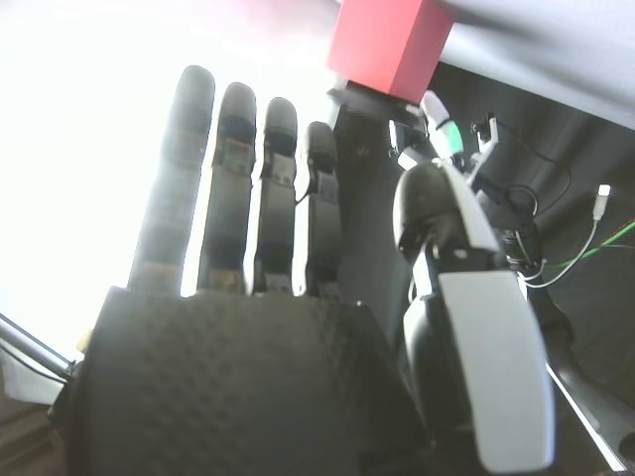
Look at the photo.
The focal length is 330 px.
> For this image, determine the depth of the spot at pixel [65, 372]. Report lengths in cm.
40.8
